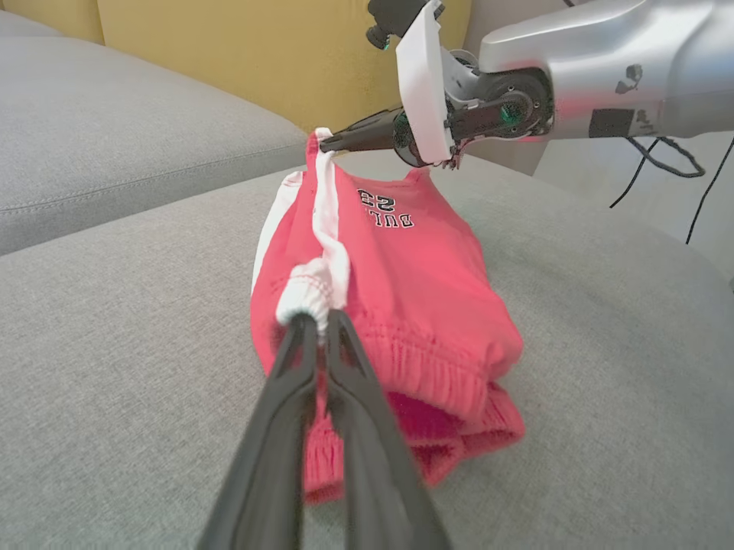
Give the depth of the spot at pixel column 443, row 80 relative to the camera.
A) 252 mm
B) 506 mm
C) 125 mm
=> A
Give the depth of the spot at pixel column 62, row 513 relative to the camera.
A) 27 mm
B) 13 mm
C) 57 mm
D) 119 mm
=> D
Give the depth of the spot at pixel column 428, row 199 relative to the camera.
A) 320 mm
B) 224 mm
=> A
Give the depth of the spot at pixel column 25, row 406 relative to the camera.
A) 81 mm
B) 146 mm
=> B
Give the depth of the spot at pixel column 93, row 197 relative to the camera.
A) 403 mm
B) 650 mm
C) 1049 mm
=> A
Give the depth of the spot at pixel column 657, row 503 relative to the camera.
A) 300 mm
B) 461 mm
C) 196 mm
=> C
